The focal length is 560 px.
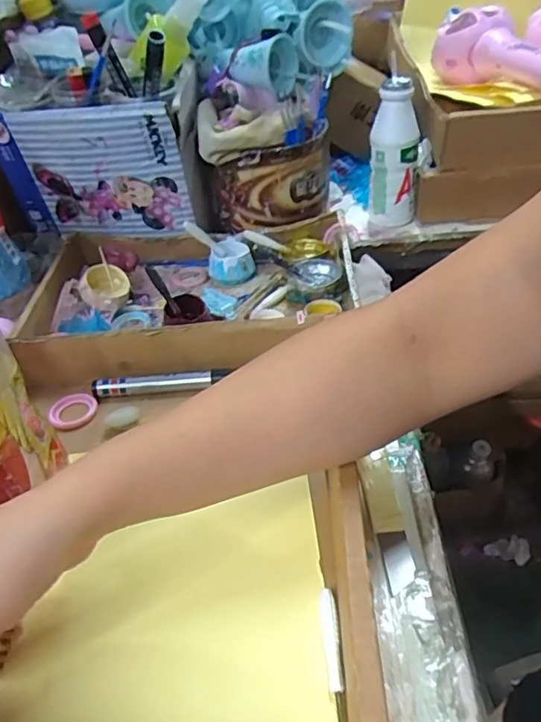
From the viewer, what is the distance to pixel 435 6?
2.702 feet

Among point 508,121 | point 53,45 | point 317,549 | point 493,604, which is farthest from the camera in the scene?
point 493,604

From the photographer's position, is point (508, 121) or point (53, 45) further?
point (508, 121)

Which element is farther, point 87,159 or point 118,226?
point 118,226

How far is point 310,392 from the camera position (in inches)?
11.43

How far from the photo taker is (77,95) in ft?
1.663

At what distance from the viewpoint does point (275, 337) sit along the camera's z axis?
448 mm

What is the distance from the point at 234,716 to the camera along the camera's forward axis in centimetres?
26.2

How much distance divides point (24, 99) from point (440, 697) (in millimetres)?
571

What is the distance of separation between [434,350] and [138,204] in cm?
38.0

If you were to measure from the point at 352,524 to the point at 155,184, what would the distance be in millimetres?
400

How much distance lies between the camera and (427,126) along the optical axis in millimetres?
624

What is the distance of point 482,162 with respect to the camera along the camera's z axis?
1.983ft

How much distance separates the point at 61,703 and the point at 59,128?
1.490 ft

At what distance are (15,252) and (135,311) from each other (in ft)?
0.377

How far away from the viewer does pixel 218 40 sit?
601 mm

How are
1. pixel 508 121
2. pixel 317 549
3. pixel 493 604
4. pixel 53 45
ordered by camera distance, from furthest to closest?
pixel 493 604, pixel 508 121, pixel 53 45, pixel 317 549

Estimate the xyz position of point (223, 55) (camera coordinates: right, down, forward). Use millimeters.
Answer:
(-45, -295, 559)

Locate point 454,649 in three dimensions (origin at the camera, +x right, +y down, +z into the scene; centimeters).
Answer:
(9.5, 15.0, 28.3)

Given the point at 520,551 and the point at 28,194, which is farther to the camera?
the point at 520,551

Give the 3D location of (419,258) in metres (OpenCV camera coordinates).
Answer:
(0.168, -0.116, 0.642)

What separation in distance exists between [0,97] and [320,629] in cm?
51.0

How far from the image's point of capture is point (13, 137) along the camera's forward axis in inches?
20.49
